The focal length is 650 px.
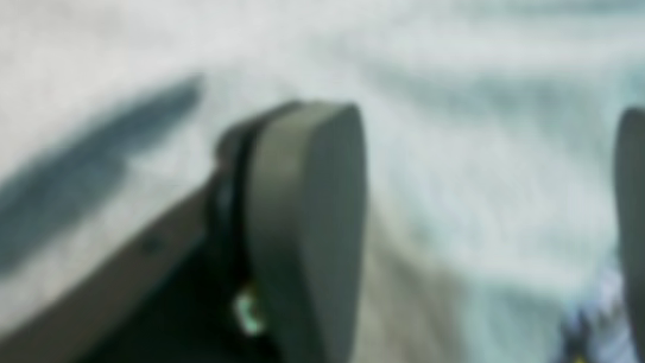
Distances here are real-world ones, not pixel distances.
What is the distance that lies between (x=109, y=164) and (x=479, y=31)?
131 millimetres

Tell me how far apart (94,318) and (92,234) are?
0.166m

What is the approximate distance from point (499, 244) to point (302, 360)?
0.326ft

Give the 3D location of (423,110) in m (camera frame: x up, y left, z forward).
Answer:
(0.023, -0.033, 0.207)

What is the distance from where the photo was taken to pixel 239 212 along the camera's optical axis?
9.1 centimetres

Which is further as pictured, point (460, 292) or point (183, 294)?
point (460, 292)

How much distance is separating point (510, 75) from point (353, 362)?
100 millimetres

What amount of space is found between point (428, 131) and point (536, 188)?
0.039m

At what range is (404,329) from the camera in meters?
0.181

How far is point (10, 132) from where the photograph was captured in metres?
0.255

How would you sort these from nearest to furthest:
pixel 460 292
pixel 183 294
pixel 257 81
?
1. pixel 183 294
2. pixel 460 292
3. pixel 257 81

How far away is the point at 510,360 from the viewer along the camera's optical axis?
16.7 cm

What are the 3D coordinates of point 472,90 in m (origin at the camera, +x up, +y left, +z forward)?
(0.029, -0.048, 0.204)

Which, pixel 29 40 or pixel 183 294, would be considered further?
pixel 29 40

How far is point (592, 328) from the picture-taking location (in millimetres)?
163

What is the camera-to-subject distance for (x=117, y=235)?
23.0 cm

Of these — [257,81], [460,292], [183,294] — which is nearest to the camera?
[183,294]

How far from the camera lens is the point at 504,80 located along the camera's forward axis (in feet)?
0.660

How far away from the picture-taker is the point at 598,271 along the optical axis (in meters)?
0.168

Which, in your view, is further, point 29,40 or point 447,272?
point 29,40

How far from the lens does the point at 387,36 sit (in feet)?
0.733

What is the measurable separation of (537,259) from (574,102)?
0.052 metres

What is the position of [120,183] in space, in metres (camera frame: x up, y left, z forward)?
(-0.001, 0.063, 0.237)
